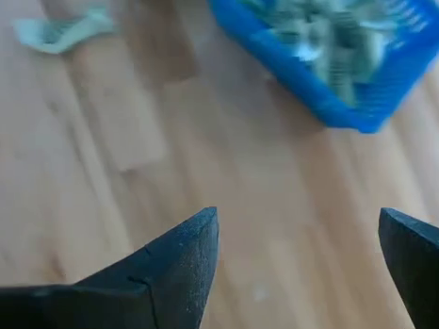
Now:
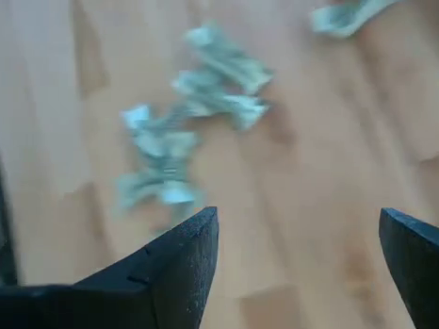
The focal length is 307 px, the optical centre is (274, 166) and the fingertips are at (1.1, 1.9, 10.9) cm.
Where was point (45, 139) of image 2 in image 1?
out of view
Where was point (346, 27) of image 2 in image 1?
[51, 45]
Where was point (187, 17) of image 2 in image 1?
out of view
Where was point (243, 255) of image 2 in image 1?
out of view
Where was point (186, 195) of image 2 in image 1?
out of view
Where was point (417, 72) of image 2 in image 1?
[121, 94]
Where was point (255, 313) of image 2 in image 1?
out of view
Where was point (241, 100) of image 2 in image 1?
out of view
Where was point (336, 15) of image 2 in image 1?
[47, 33]
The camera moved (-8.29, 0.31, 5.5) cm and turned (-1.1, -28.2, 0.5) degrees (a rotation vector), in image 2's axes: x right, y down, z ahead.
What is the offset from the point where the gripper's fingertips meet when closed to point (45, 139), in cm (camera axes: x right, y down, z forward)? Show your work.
Same point in image 1: out of view, so can't triangulate
Depth by eye ≈ 26.6 cm
Right of the camera ≈ -20.2 cm
Down from the camera ≈ -2.4 cm
Offset = (right, down, depth) - fingertips = (-20.2, -2.4, 26.6) - (1.1, 1.9, 10.9) = (-21.3, -4.3, 15.7) cm
Would the fingertips close on that exact spot? no
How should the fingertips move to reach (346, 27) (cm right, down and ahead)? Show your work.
Same point in image 1: (51, 45)
Lens distortion: small
Without the rotation = (51, 45) rotated by (1.1, 28.2, -0.5) degrees = (230, 62)
Parallax in x = 230 - 346 = -116 px
Pixels from centre = 230 - 274 = -44 px
Depth = (focal length × move right - pixels from centre × move ahead) / parallax = (307 × (-8.29) - (-44) × 5.5) / (-116) = (-2545.03 - (-242)) / (-116) = -2303.03 / (-116) = 19.9 cm
Right of the camera = (x - centre x) × depth / focal length = (346 - 274) × 19.9 / 307 = 4.7 cm
Down from the camera = (y - centre y) × depth / focal length = (27 - 166) × 19.9 / 307 = -9.0 cm
Offset = (right, down, depth) - fingertips = (4.7, -9.0, 19.9) - (1.1, 1.9, 10.9) = (3.6, -10.9, 9.0) cm
Would the fingertips close on that exact spot? no
